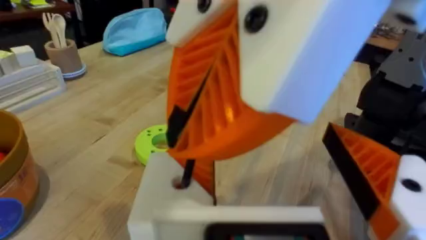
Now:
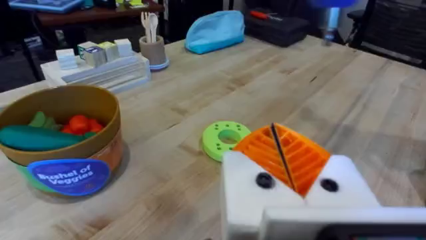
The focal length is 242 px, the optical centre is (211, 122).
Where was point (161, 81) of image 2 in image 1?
[79, 90]
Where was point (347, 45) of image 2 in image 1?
hidden
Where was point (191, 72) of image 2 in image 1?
[114, 76]
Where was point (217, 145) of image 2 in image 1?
[152, 152]
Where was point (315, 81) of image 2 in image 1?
hidden
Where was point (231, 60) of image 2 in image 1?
[157, 60]
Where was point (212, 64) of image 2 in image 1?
[137, 66]
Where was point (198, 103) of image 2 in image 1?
[125, 110]
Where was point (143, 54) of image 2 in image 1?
[52, 61]
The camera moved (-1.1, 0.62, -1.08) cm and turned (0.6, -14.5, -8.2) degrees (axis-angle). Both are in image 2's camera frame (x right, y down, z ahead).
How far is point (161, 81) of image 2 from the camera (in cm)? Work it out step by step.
Match in image 1: (79, 90)
Lens distortion: small
Without the rotation = (79, 90) rotated by (-0.6, 14.5, 8.2) degrees = (155, 83)
Disparity in x = 155 − 161 = -6 px, too small to triangulate
Depth by eye ≈ 57.1 cm
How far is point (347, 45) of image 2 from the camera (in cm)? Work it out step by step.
Match in image 1: hidden, so can't triangulate
Depth by eye ≈ 176.9 cm
